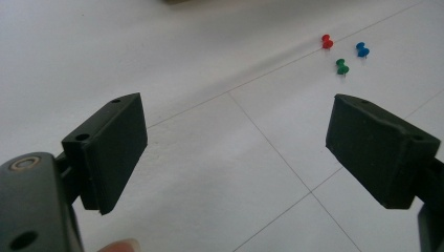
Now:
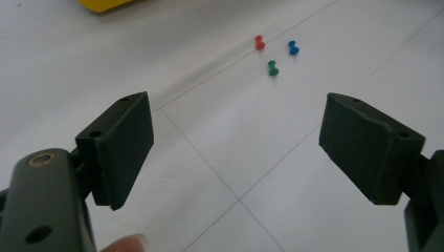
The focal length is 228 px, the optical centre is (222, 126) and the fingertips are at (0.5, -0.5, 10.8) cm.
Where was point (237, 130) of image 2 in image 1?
[305, 122]
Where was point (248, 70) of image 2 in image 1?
[315, 67]
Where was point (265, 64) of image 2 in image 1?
[332, 62]
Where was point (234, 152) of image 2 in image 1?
[303, 143]
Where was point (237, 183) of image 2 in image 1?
[307, 174]
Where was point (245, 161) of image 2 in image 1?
[315, 153]
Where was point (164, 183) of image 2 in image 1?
[232, 165]
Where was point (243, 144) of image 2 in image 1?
[312, 136]
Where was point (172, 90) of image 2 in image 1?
[239, 77]
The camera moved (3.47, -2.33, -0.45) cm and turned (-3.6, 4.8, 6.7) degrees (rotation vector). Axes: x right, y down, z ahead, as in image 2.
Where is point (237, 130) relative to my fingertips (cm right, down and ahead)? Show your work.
Match in image 1: (305, 122)
Lens distortion: small
With the camera's turn undone = (305, 122) rotated by (3.6, -4.8, -6.7) degrees = (282, 100)
Disparity in x = 282 − 237 = 45 px
Pixels from centre = 282 − 222 = 60 px
Depth = (focal length × move right − pixels from centre × move ahead) / disparity = (228 × 3.47 − 60 × (-0.45)) / 45 = (791.16 − (-27)) / 45 = 818.16 / 45 = 18.2 cm
Right of the camera = (x − centre x) × depth / focal length = (237 − 222) × 18.2 / 228 = 1.2 cm
Down from the camera = (y − centre y) × depth / focal length = (130 − 126) × 18.2 / 228 = 0.3 cm
Offset = (right, down, depth) − fingertips = (1.2, 0.3, 18.2) − (0.5, -0.5, 10.8) = (0.7, 0.8, 7.4) cm
Between the fingers? no
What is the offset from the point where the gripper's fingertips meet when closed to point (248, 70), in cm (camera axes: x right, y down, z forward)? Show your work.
Match in image 1: (315, 67)
Lens distortion: small
With the camera's turn undone = (315, 67) rotated by (3.6, -4.8, -6.7) degrees = (287, 44)
Disparity in x = 287 − 248 = 39 px
Pixels from centre = 287 − 222 = 65 px
Depth = (focal length × move right − pixels from centre × move ahead) / disparity = (228 × 3.47 − 65 × (-0.45)) / 39 = (791.16 − (-29.25)) / 39 = 820.41 / 39 = 21.0 cm
Right of the camera = (x − centre x) × depth / focal length = (248 − 222) × 21.0 / 228 = 2.4 cm
Down from the camera = (y − centre y) × depth / focal length = (70 − 126) × 21.0 / 228 = -5.2 cm
Offset = (right, down, depth) − fingertips = (2.4, -5.2, 21.0) − (0.5, -0.5, 10.8) = (1.9, -4.7, 10.2) cm
Between the fingers? no
